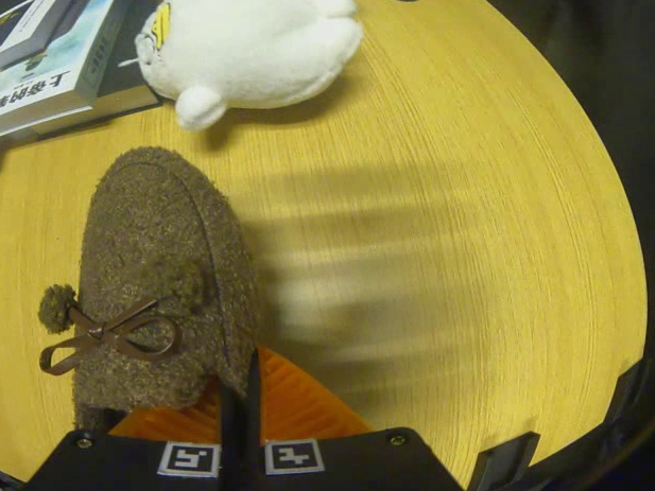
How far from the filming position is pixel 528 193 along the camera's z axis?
29.8cm

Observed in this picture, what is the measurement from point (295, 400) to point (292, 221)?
189 mm

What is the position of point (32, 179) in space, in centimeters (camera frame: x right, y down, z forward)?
(-30.6, -7.5, 26.4)

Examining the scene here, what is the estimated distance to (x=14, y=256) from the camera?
24.4 cm

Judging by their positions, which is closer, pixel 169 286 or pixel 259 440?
pixel 259 440

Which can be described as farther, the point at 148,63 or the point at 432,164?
the point at 432,164

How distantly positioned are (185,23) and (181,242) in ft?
0.669

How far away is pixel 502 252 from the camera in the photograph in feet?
0.922

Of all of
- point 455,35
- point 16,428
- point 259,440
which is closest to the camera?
point 259,440

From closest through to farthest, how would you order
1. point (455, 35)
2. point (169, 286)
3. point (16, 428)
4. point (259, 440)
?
point (259, 440)
point (169, 286)
point (16, 428)
point (455, 35)

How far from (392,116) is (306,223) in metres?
0.146

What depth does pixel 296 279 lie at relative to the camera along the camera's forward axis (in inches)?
10.35

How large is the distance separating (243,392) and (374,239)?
19.1 cm

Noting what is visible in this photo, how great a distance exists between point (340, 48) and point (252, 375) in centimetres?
24.8

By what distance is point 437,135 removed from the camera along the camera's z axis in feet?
0.999

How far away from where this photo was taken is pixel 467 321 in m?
0.264

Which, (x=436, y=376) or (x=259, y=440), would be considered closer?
(x=259, y=440)

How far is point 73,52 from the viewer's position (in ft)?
0.719

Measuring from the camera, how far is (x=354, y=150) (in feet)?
0.962

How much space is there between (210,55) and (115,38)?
0.179 metres

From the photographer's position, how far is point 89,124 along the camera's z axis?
0.280m

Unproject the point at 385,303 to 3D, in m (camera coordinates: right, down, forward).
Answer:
(0.046, 0.051, 0.264)

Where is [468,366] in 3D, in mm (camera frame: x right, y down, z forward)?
(121, 114, 256)
